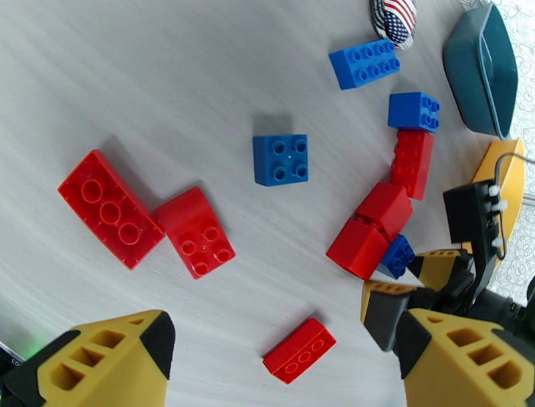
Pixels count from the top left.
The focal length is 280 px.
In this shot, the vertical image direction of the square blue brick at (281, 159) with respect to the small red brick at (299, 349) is up.
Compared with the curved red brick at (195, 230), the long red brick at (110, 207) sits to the left in the photo.
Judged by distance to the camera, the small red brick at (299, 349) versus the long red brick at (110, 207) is farther.
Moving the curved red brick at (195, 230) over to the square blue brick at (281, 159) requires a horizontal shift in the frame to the right.
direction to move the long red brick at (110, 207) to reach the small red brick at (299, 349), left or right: right
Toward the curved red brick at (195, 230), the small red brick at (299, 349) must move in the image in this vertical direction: up.
